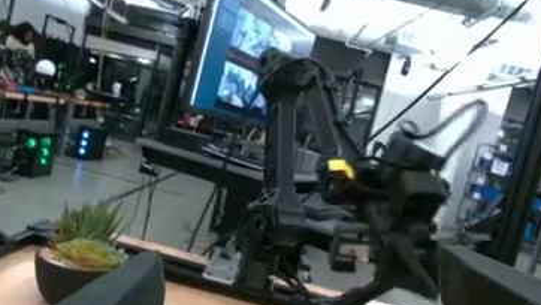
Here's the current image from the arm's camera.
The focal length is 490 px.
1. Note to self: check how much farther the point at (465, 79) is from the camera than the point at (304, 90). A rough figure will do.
4.1 meters.
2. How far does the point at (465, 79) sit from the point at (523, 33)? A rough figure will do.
0.6 meters.
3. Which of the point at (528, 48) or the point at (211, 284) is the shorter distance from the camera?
The point at (211, 284).
